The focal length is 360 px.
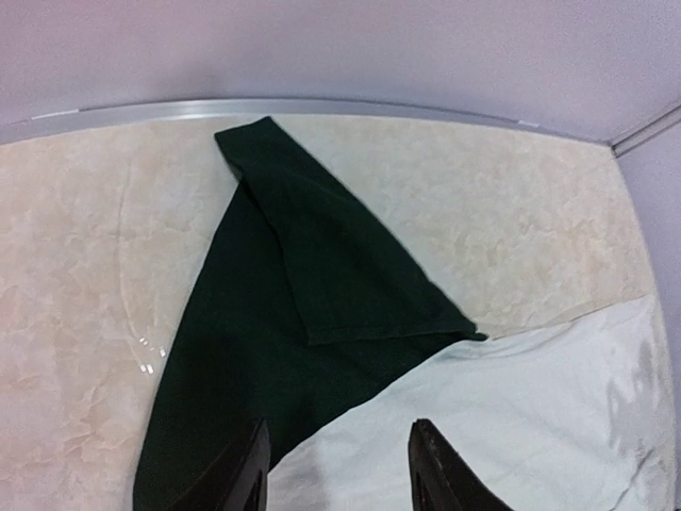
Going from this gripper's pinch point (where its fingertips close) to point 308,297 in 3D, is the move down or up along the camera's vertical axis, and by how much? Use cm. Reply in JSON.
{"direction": "up", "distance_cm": 2.2}

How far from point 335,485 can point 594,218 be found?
42.8 cm

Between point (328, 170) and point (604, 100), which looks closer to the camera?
point (328, 170)

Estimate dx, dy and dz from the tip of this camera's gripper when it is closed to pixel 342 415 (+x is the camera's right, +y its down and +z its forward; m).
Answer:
(0.002, 0.056, 0.130)

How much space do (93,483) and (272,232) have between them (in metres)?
0.207

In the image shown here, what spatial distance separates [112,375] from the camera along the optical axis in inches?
7.19

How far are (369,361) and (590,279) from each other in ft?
0.979

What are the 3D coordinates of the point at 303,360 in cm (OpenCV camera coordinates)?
(-2.2, 7.0, 22.3)

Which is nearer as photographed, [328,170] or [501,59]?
[328,170]

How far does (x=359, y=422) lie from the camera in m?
0.225

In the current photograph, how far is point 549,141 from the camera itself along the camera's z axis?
397 millimetres

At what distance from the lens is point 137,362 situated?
0.190 meters

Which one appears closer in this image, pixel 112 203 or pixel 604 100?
pixel 112 203

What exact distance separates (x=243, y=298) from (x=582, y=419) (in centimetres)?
35.7

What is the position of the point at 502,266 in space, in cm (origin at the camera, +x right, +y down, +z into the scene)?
(14.9, 1.5, 30.5)

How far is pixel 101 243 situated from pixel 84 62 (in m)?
0.128

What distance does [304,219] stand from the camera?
23.9 cm

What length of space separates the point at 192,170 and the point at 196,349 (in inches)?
4.78

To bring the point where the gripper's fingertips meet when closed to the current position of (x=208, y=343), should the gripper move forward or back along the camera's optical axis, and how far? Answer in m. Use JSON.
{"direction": "forward", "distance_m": 0.114}

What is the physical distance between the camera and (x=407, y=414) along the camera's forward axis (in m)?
0.237

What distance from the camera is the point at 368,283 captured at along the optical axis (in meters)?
0.244

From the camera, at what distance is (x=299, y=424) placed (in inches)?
8.29

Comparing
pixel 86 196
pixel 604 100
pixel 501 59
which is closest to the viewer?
pixel 86 196

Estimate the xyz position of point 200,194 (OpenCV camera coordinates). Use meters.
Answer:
(-0.094, -0.038, 0.234)

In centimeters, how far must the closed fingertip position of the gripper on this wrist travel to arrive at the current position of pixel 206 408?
13.6

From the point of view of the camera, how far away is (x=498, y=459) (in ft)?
0.819

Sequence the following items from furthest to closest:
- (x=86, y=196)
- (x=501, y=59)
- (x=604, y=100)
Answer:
(x=604, y=100), (x=501, y=59), (x=86, y=196)
